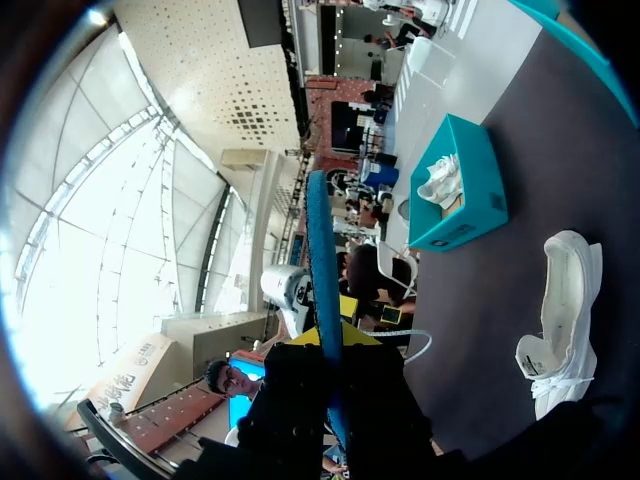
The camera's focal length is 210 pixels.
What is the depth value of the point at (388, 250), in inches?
~78.8 inches
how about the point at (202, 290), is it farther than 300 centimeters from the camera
yes
